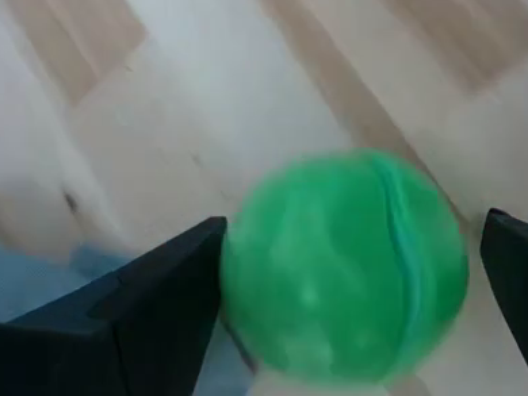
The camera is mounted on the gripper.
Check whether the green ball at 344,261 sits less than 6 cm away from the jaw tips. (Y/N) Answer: Y.
